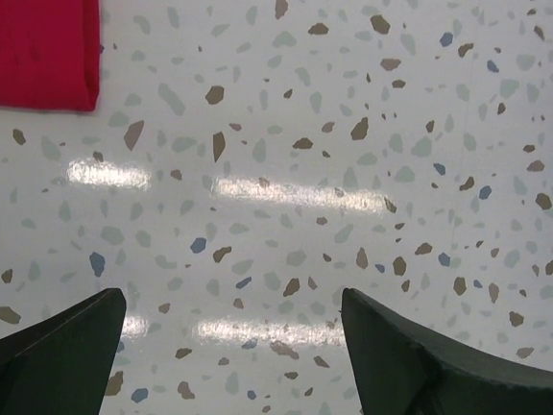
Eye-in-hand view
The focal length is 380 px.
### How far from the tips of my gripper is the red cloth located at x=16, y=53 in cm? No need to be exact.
27

